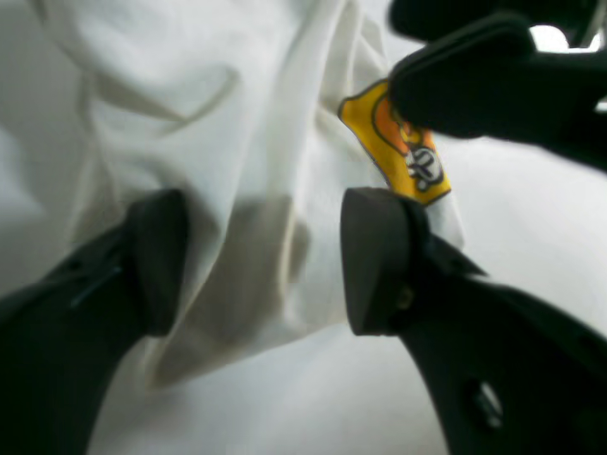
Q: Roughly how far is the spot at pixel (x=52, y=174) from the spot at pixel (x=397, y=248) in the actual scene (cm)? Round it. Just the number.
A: 16
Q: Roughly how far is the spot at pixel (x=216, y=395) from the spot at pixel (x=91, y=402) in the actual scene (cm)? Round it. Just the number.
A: 9
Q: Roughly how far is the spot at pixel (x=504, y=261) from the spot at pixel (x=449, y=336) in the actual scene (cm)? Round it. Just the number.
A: 20
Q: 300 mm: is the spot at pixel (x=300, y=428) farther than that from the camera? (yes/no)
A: no
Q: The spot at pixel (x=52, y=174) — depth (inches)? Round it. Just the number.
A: 6
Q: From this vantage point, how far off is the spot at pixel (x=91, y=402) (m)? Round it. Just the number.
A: 0.07
